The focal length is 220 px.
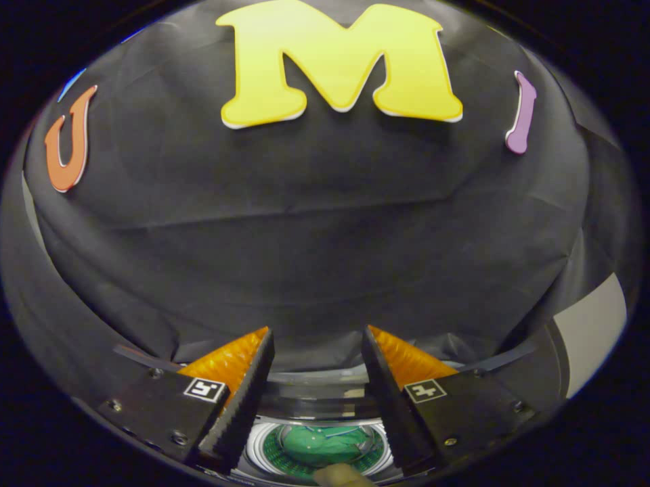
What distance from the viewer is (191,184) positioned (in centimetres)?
29.7

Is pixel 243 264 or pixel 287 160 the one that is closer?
pixel 287 160

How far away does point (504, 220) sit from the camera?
1.397ft

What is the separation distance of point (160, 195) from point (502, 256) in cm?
88.0

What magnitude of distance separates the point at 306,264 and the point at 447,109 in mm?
425

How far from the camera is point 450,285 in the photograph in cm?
53.6

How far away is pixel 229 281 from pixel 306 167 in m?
0.332

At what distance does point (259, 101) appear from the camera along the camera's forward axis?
0.725ft

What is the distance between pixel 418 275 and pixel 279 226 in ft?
1.195

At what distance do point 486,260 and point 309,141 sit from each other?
1.950 ft

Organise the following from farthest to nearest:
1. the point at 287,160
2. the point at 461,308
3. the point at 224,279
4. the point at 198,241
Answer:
the point at 461,308, the point at 224,279, the point at 198,241, the point at 287,160

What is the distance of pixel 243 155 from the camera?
11.05 inches

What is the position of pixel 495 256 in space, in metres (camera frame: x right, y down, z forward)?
(0.516, 0.044, 0.506)

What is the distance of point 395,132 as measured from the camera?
27.7 centimetres

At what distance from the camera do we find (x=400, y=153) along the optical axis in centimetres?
30.1

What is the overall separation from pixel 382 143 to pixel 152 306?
78.7 centimetres

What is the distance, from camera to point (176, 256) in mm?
390

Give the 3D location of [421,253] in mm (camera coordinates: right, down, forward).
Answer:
(218, 27, 460)

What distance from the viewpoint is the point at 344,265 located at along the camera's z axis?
0.454 m

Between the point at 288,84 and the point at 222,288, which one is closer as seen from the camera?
the point at 288,84

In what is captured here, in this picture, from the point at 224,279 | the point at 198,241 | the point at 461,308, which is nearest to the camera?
the point at 198,241

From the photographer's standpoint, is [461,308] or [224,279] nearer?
[224,279]

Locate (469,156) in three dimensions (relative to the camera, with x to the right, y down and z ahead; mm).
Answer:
(270, -187, 308)
